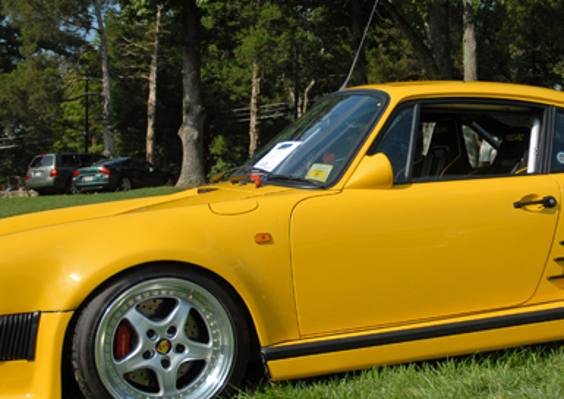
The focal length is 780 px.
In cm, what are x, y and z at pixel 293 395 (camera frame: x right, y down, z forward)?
(5, 84, 336)

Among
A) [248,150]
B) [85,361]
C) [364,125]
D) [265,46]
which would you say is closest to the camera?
[85,361]

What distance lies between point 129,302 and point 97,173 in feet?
83.9

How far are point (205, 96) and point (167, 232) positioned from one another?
5125 centimetres

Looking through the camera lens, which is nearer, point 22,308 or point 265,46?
point 22,308

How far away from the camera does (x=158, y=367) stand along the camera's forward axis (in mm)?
3318

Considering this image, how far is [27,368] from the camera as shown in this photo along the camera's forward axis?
3.20m

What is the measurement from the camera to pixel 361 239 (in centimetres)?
344

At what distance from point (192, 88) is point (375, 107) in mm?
20821

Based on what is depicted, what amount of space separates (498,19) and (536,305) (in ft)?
135

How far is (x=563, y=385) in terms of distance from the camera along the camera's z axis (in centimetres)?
328

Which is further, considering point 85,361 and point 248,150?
point 248,150

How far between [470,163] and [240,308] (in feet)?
5.64

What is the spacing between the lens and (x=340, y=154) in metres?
3.71

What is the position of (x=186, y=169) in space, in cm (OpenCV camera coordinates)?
(-278, -88, 2339)

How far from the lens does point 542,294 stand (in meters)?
3.74

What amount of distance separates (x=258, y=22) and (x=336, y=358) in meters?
39.9

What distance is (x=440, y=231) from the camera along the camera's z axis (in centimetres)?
354

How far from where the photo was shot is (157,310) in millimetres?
3391

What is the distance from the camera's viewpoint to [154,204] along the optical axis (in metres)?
3.71

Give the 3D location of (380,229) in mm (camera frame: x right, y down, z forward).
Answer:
(440, 134, 3464)

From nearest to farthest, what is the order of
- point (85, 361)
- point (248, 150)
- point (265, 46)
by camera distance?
point (85, 361)
point (265, 46)
point (248, 150)

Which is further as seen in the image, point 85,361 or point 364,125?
point 364,125
